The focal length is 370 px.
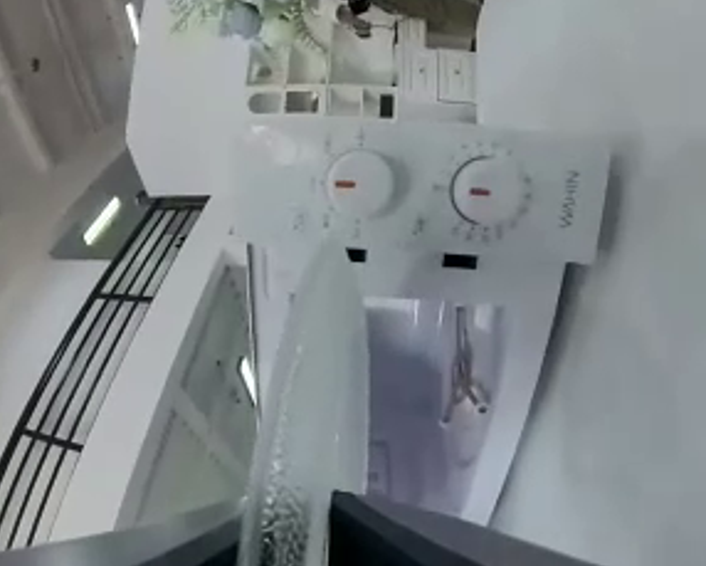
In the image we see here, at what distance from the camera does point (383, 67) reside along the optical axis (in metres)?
2.673

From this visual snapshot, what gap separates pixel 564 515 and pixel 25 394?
407.1 cm

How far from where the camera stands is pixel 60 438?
2418 millimetres

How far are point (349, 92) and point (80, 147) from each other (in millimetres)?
5378

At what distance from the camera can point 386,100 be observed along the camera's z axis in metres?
2.692

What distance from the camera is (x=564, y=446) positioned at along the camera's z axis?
25.5 centimetres

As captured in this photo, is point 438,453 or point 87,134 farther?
point 87,134

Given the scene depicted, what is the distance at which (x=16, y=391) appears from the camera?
8.647ft

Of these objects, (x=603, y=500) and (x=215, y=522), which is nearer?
(x=215, y=522)

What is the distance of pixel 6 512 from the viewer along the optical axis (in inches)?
75.30

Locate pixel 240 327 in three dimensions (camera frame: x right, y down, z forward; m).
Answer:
(-1.462, 0.565, 4.698)

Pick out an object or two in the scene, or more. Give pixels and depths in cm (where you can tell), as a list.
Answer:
- plate [285, 493]
- knob panel [415, 194]: 22.0 cm

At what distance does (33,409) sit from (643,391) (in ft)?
12.932

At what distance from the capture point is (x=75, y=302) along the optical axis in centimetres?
343.2

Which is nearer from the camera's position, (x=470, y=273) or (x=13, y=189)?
(x=470, y=273)

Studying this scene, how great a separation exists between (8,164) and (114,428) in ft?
15.771

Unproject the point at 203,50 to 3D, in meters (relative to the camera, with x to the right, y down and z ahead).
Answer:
(-1.302, -2.127, 2.997)

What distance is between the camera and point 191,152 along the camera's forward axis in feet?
12.404
